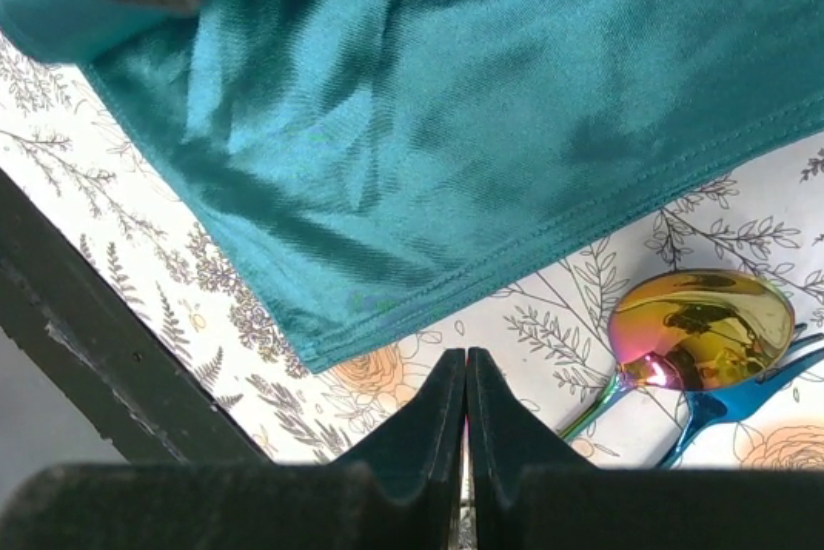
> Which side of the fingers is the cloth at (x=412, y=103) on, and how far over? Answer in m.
left 0.018 m
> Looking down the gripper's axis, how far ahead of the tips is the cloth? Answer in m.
0.082 m
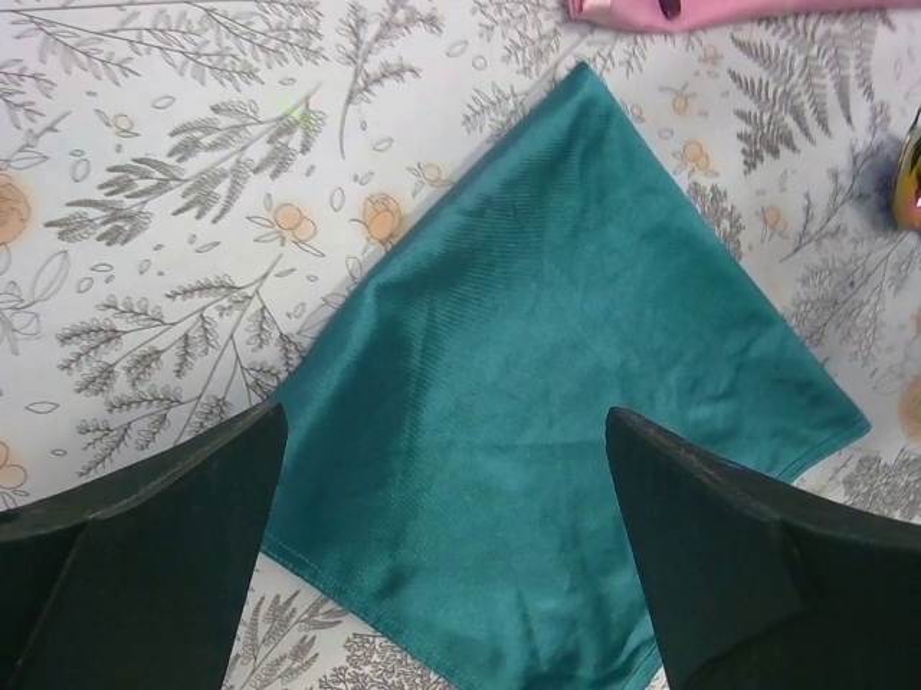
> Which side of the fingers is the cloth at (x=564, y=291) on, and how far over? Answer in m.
right 0.054 m
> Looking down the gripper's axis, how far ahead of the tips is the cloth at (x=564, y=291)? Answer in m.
0.106 m
